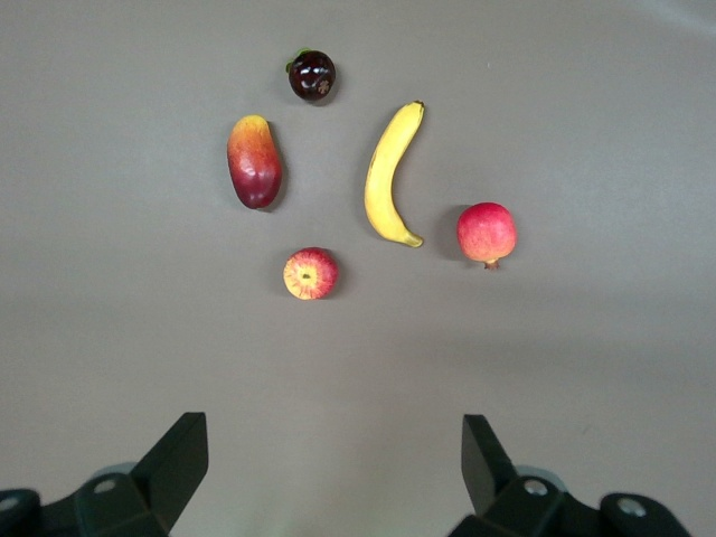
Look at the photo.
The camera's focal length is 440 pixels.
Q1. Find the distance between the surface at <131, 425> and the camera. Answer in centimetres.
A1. 67.2 cm.

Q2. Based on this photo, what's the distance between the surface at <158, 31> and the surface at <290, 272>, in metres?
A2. 0.380 m.

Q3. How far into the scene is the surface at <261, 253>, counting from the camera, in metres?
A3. 0.626 m.

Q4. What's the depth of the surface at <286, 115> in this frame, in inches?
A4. 23.6 in.

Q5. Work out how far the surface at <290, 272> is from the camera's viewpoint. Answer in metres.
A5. 0.565 m.

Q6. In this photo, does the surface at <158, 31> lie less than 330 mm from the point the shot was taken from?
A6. No.

